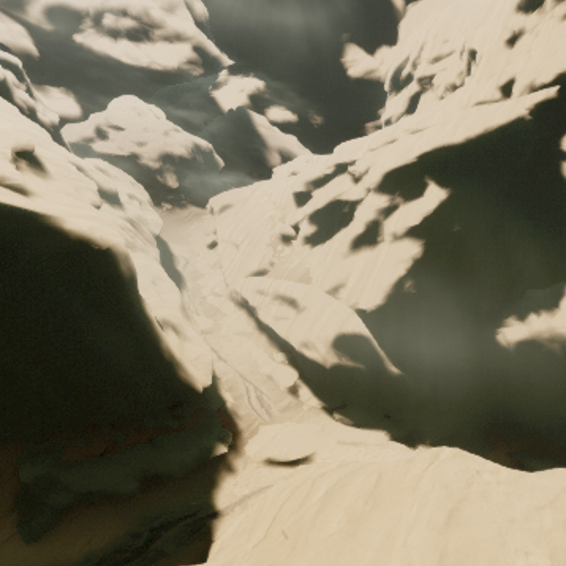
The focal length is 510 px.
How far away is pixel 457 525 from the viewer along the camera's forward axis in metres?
10.3

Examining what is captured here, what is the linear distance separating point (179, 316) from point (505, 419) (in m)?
20.6

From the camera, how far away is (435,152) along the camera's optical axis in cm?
3238

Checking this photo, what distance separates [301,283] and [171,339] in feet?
41.0

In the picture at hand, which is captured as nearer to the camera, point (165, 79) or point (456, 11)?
point (456, 11)

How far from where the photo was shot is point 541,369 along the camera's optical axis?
92.9 feet

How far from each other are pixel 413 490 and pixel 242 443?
1519 cm

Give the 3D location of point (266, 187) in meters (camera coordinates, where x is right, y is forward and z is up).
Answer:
(-1.70, 50.85, 9.06)

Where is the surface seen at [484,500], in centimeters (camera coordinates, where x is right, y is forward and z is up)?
(462, 1123, -502)

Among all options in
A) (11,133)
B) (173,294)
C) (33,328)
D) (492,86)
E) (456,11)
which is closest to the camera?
(33,328)

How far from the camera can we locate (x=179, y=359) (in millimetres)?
24803

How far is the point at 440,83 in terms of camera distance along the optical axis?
5102 centimetres

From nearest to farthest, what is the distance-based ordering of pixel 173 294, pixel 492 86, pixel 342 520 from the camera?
pixel 342 520 → pixel 173 294 → pixel 492 86

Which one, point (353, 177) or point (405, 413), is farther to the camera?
point (353, 177)

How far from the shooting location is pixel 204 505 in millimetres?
21581

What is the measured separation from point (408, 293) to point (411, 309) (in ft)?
3.95

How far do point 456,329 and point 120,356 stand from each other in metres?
19.9

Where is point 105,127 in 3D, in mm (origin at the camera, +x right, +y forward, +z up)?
(-20326, 59513, 17359)

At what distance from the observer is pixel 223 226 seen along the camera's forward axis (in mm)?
44944

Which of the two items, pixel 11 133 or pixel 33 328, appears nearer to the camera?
pixel 33 328

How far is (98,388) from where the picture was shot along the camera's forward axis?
66.5ft

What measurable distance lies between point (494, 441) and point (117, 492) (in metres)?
22.8

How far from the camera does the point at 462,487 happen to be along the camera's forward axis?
11722mm
